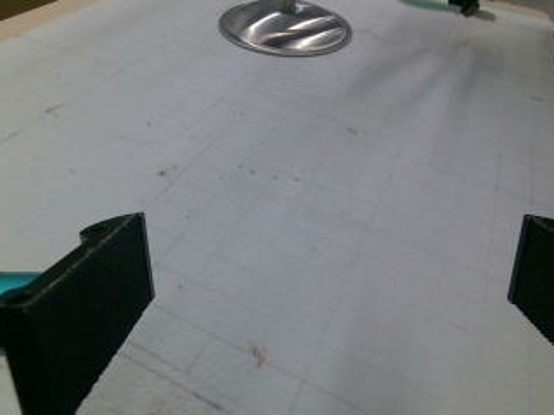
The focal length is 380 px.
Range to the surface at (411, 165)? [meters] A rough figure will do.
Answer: Approx. 0.27 m
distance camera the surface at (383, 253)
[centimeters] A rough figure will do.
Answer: Approx. 22 cm
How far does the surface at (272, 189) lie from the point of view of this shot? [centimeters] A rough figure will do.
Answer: Approx. 25 cm
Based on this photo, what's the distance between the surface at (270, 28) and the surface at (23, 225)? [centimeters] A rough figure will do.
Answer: Approx. 31 cm
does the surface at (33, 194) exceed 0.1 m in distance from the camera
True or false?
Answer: True
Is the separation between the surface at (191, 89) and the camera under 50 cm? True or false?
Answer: True
